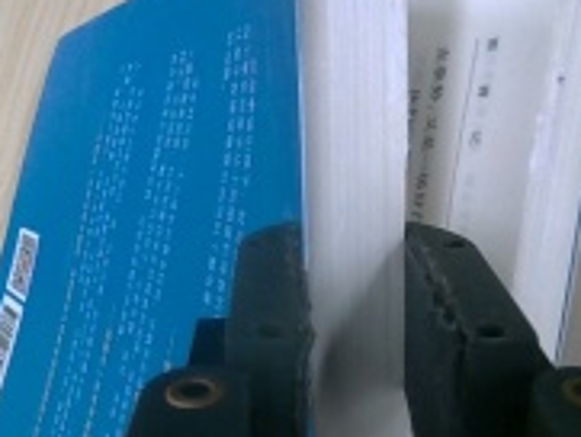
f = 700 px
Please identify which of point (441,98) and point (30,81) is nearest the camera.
point (441,98)
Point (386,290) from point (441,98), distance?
71mm
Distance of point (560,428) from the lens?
64mm
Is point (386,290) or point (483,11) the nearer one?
point (386,290)
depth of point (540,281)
129mm
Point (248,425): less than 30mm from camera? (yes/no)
no
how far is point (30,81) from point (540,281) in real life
288mm
